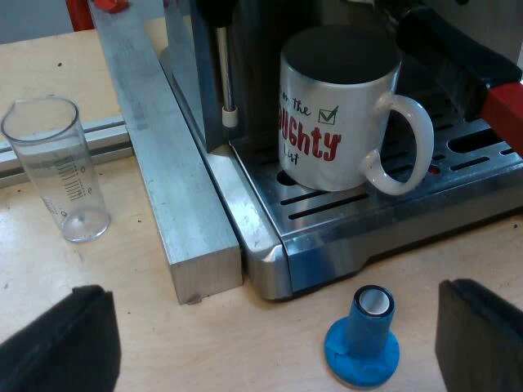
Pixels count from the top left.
<question>For a 0.05m opening, is the white mug @ (339, 114) narrow enough? Write 1 for yes and 0 for no.</question>
<answer>0</answer>
<question>i need the depth for the steam wand @ (227, 73)
I need it in m.</question>
<answer>0.365m.</answer>
<question>How far away from the viewer does the blue tamper @ (364, 339) sit (m)?</question>
<answer>0.310m.</answer>
